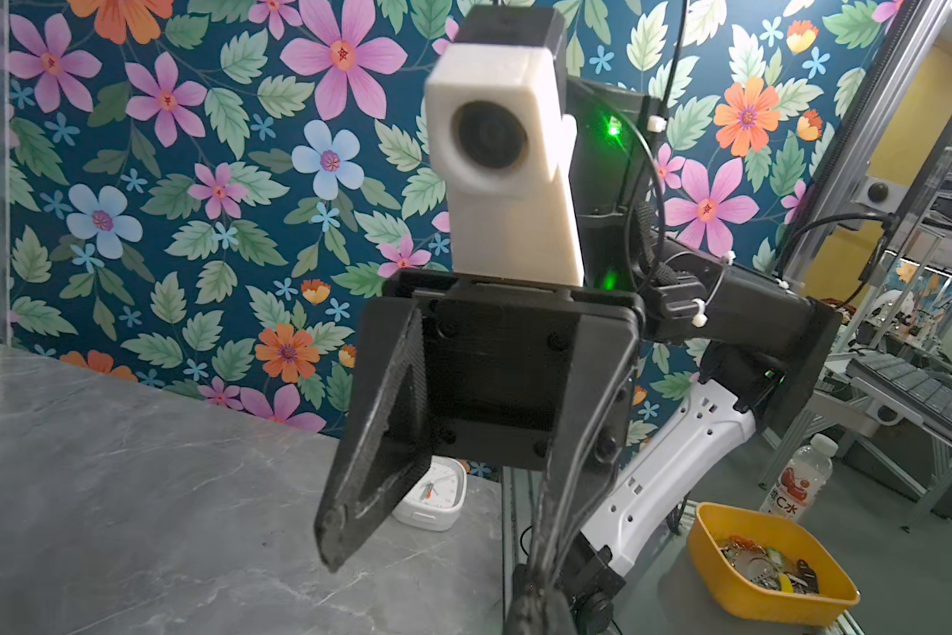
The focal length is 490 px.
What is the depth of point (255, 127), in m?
0.601
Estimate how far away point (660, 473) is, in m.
0.456
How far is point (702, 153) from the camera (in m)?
0.654
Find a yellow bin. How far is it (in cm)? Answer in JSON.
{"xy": [780, 609], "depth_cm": 66.7}
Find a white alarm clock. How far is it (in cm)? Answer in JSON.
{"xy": [437, 504], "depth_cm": 60.9}
